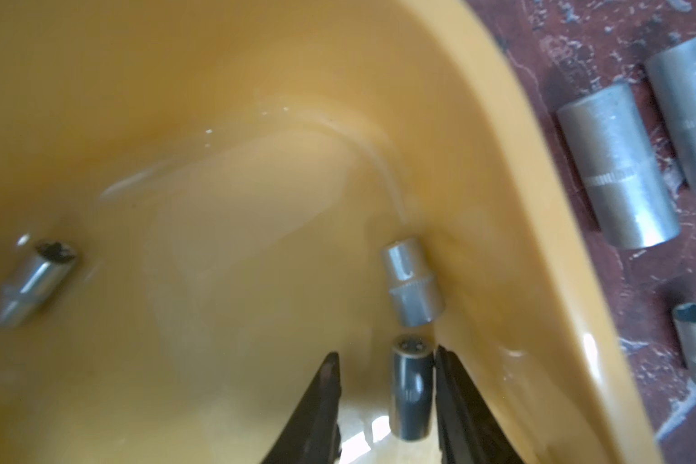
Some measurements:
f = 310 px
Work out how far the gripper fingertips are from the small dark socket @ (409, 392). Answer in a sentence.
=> Right now, the small dark socket @ (409, 392) is 10 millimeters from the gripper tips.
